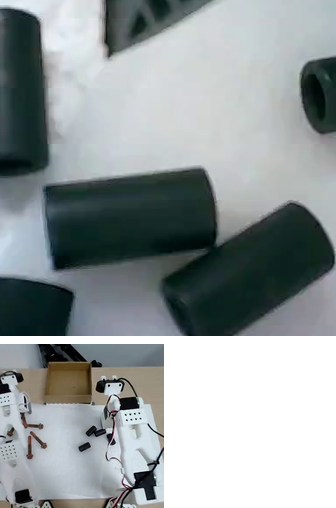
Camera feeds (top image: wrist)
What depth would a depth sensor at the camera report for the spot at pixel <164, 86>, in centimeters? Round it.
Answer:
21 centimeters.
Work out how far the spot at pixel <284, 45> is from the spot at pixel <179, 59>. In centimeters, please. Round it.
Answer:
5 centimeters.
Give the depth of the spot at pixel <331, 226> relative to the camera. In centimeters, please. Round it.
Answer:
21 centimeters.
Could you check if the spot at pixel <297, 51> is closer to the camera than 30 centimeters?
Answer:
Yes.
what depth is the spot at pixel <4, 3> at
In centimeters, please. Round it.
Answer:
21 centimeters.
